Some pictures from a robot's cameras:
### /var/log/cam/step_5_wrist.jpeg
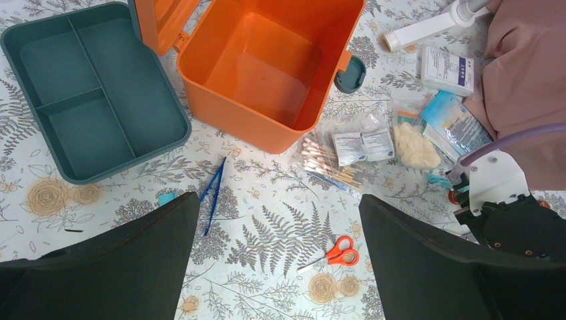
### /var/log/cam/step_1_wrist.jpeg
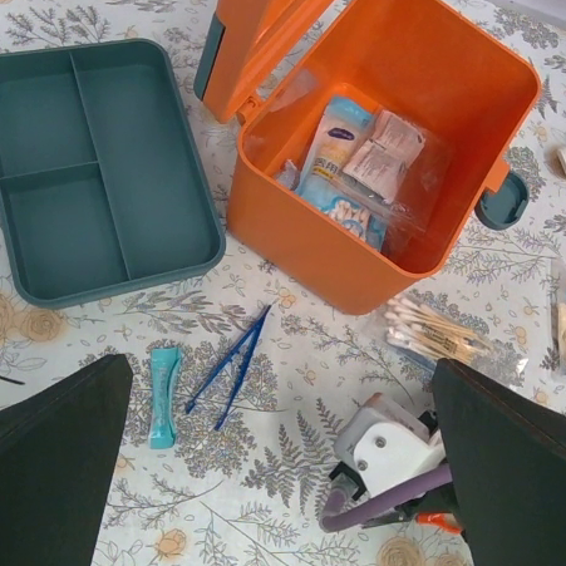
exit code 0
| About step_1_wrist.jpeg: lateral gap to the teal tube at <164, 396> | 3.6 inches to the left |
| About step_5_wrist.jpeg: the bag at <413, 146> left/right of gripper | right |
